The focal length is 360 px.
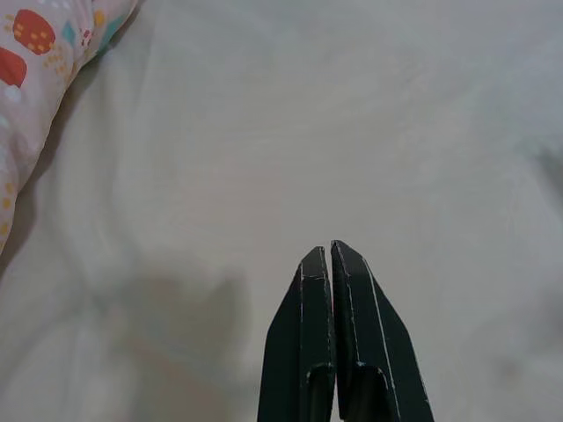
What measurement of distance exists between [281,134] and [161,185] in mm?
112

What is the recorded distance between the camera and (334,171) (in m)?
0.30

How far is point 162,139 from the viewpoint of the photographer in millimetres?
315

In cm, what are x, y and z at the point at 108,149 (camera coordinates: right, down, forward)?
(-15.5, -5.7, 30.9)

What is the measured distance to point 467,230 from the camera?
0.879 feet

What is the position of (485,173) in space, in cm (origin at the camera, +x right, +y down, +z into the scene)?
(16.5, -3.4, 29.2)

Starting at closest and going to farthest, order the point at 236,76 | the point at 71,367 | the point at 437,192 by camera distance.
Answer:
the point at 71,367, the point at 437,192, the point at 236,76

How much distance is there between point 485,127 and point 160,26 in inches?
13.84

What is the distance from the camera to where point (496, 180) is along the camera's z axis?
0.947ft

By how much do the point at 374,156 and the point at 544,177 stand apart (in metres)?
0.14

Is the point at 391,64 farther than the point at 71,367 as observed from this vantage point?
Yes

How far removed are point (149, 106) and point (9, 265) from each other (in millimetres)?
175

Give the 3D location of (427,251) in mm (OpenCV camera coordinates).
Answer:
(104, 27, 260)

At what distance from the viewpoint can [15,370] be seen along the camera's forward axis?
0.23 metres

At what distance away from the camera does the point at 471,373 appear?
22.2cm

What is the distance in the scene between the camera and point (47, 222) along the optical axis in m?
0.28

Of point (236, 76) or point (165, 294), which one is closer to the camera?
point (165, 294)

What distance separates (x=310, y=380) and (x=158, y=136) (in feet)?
0.97

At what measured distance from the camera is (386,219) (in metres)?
0.27

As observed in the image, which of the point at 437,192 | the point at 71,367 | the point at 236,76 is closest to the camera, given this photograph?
the point at 71,367

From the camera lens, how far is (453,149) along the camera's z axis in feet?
1.00

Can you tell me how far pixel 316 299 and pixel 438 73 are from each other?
34.4cm
